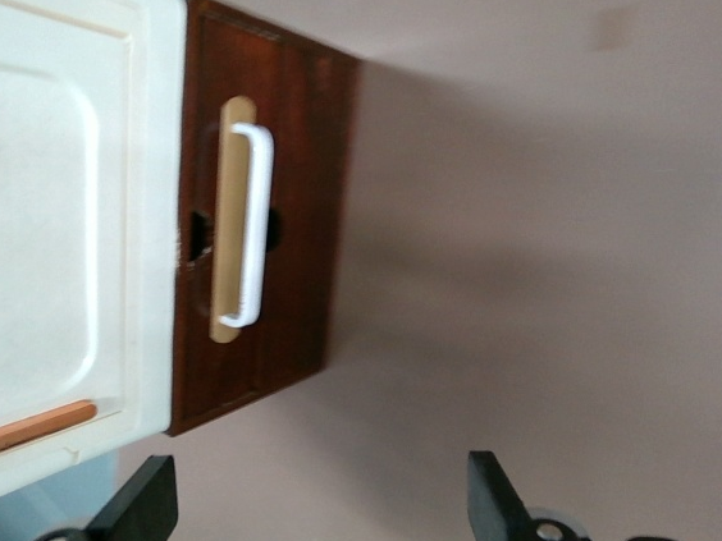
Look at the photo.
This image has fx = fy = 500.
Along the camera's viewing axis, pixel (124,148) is 330 mm out.
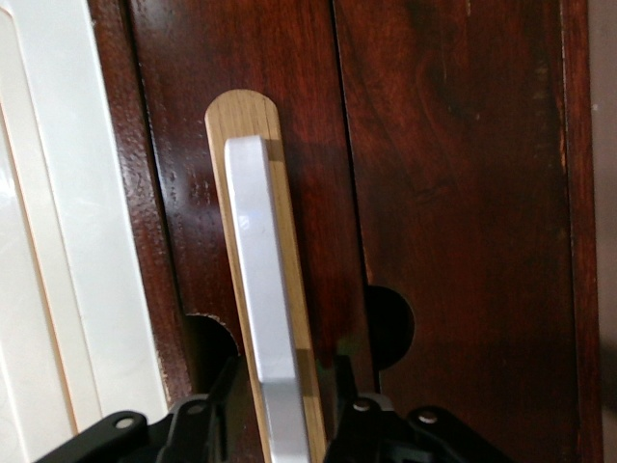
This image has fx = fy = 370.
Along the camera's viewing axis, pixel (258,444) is 173 mm out.
